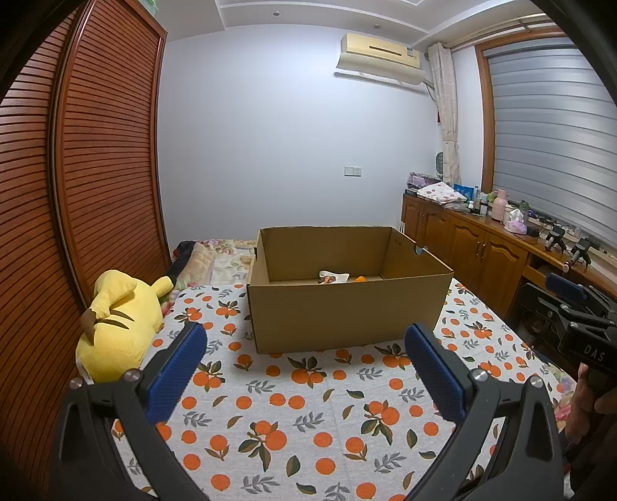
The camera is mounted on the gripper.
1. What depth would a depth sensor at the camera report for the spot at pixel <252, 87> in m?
about 1.7 metres
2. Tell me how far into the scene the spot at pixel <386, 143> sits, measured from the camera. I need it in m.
about 2.1 metres
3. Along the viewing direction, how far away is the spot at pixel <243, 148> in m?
about 1.9 metres
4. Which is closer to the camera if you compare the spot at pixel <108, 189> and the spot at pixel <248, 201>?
the spot at pixel <108, 189>
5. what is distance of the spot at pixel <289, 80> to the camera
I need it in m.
about 1.7 metres
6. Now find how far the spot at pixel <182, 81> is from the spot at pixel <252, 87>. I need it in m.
about 0.7 metres
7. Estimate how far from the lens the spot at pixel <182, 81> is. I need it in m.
about 1.5 metres
